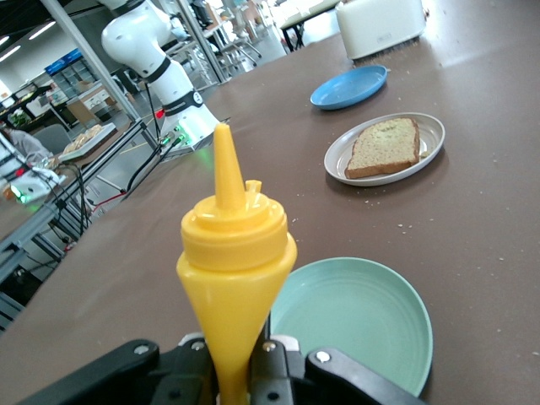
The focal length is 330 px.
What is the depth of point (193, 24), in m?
1.526
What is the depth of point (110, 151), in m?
1.726
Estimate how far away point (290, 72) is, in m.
1.250
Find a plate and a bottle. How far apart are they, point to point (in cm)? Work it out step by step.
Plate: pixel (432, 128), depth ≈ 53.9 cm
Bottle: pixel (237, 261), depth ≈ 10.5 cm
Difference in the image plane ≈ 31.2 cm
Depth difference = 53.9 - 10.5 = 43.4 cm
Distance = √(difference in the image plane² + depth difference²) = √(31.2² + 43.4²) = 53.5 cm
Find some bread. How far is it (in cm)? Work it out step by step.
Pixel: (385, 148)
Edges: (352, 152), (419, 142)
Size in pixels = √((419 - 352)² + (152 - 142)²) = 68 px
Actual size ≈ 10.9 cm
Distance from the camera = focal length × actual size / size in pixels = 330 × 10.9 / 68 = 52.9 cm
